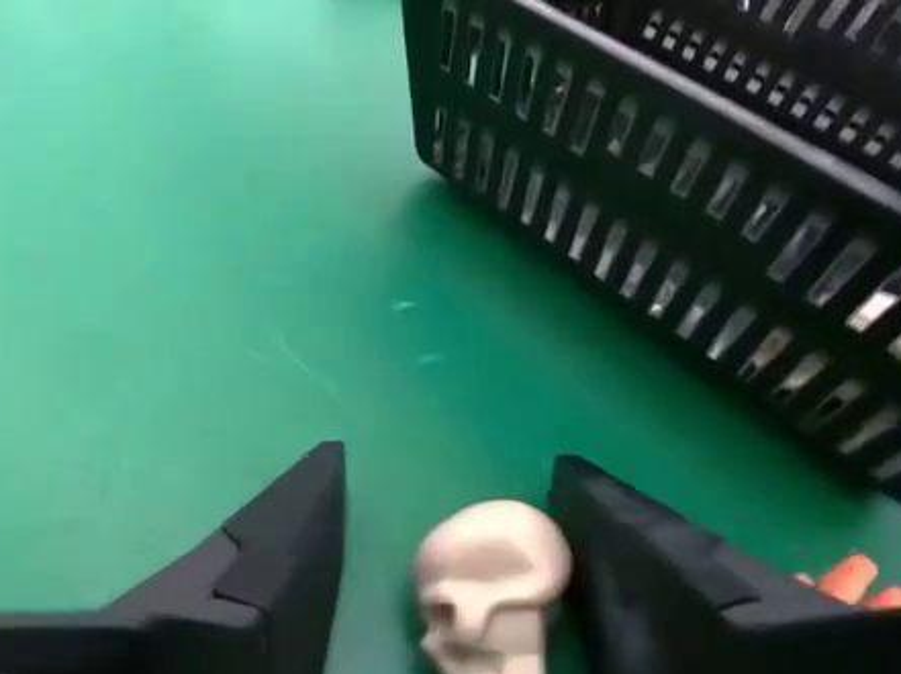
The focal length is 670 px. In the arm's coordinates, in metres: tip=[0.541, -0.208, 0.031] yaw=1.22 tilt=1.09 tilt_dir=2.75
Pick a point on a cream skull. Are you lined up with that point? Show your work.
Cream skull: at (493, 583)
Where the gripper would land if lowered vertically: (437, 490)
Offset right in the image: about 0.004 m
Offset up in the image: about -0.021 m
Image right, in the arm's axes = (cos(yaw), sin(yaw)) = (cos(1.22), sin(1.22)) = (0.344, 0.939)
Image up, in the arm's axes = (-sin(yaw), cos(yaw)) = (-0.939, 0.344)
Move = offset right * image right + offset up * image up = 0.004 * (0.344, 0.939) + (-0.021) * (-0.939, 0.344) = (0.021, -0.003) m
New position = tip + move = (0.541, -0.208) + (0.021, -0.003) = (0.562, -0.211) m
Distance to move = sqrt(0.021^2 + (-0.003)^2) = 0.021 m
Lined up (within 0.02 m)? 0.021 >= 0.02, so no
